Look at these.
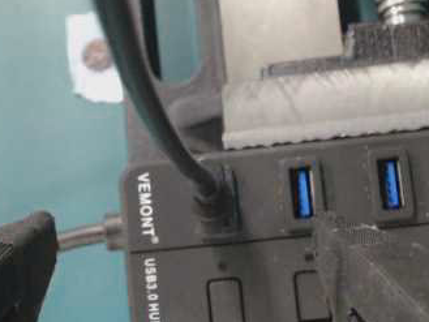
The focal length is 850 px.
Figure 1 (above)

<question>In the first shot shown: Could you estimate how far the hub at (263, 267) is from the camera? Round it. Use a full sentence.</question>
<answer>From the lens, the hub at (263, 267) is about 0.20 m away.</answer>
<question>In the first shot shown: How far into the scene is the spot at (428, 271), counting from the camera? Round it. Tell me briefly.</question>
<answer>The scene depth at the spot at (428, 271) is 0.11 m.</answer>
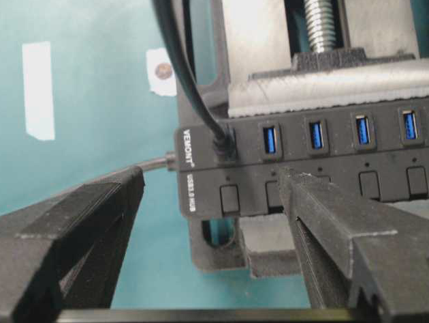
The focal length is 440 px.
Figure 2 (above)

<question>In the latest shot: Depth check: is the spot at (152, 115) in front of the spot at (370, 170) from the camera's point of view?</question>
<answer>No</answer>
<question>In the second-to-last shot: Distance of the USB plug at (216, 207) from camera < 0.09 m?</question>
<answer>No</answer>
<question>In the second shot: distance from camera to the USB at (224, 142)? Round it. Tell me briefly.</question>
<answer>The scene depth at the USB at (224, 142) is 0.18 m.</answer>
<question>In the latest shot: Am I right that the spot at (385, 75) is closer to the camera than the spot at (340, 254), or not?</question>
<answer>No</answer>
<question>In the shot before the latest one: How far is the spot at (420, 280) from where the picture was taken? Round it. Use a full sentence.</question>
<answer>Measured from the camera, the spot at (420, 280) is 0.11 m away.</answer>
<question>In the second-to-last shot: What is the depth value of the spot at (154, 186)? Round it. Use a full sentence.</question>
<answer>The spot at (154, 186) lies at roughly 0.21 m from the camera.</answer>
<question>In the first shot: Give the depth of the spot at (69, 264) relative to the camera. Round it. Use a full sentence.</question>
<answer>Looking through the camera, the spot at (69, 264) is about 0.26 m away.</answer>
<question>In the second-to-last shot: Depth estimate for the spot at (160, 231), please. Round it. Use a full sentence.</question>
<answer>From the lens, the spot at (160, 231) is about 0.20 m away.</answer>
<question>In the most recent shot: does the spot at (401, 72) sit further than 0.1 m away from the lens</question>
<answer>Yes</answer>
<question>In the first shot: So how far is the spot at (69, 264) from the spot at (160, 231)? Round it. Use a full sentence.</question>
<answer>Measured in 3D, the distance from the spot at (69, 264) to the spot at (160, 231) is 0.07 m.</answer>
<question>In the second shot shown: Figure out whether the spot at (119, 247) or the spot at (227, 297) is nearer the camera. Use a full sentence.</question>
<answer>Of the spot at (227, 297) and the spot at (119, 247), the lower depth value goes to the spot at (119, 247).</answer>
